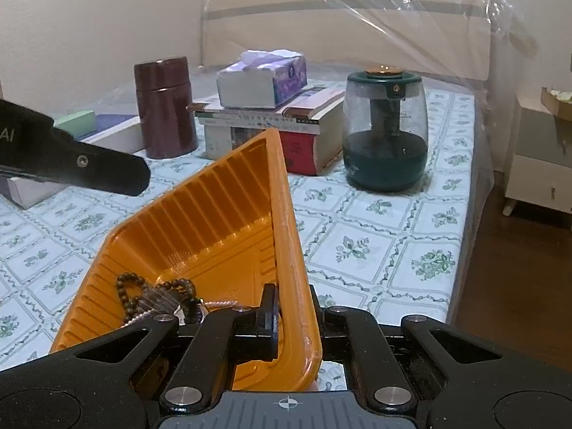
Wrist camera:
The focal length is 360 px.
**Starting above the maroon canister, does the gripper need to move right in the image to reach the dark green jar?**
yes

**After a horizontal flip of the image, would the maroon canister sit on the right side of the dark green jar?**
yes

